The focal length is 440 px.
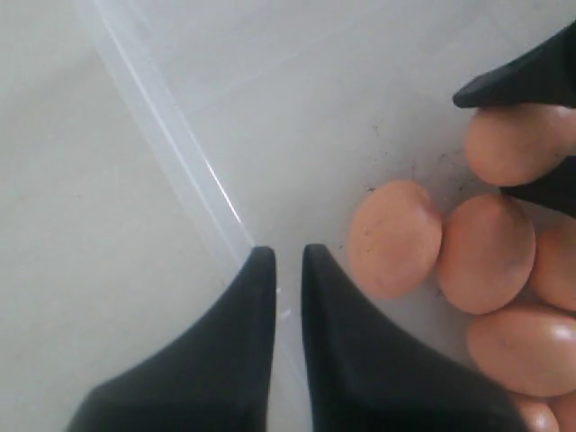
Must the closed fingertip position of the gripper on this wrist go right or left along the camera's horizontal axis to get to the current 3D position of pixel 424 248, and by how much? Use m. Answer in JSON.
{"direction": "right", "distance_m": 0.062}

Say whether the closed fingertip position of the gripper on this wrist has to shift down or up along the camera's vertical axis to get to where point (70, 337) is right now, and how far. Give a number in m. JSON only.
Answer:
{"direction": "down", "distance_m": 0.050}

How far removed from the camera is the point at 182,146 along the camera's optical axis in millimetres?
262

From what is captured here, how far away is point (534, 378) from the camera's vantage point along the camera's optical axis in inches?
8.14

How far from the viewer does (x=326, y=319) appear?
87mm

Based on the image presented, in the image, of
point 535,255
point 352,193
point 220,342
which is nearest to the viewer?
point 220,342

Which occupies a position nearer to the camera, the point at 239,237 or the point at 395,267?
the point at 395,267

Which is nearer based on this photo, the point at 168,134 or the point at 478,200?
the point at 478,200

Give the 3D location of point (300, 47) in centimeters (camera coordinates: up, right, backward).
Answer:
(8.7, 0.8, -25.9)

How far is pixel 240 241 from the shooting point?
256 mm

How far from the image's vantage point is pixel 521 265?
0.199m

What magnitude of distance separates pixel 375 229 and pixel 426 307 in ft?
0.206

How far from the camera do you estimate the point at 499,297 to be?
0.669 ft

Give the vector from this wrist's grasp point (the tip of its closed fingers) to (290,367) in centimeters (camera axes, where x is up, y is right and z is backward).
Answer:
(-6.5, 0.1, -13.1)

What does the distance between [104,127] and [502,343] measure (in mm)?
244

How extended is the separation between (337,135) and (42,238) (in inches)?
7.21

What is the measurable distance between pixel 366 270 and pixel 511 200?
0.077 m

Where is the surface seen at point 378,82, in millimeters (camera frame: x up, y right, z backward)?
(65, 53, -253)

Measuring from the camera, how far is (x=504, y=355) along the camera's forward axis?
212 mm

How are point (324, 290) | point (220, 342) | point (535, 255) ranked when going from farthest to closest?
point (535, 255)
point (324, 290)
point (220, 342)

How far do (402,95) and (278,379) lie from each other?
0.175m

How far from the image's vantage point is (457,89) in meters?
0.248

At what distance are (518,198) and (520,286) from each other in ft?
0.136

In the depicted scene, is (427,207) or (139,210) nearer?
(427,207)

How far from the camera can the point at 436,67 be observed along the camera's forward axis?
0.251 metres

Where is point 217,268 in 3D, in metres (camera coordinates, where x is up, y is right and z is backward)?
(-0.042, -0.040, -0.257)

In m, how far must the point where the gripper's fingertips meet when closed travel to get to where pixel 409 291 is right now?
0.106
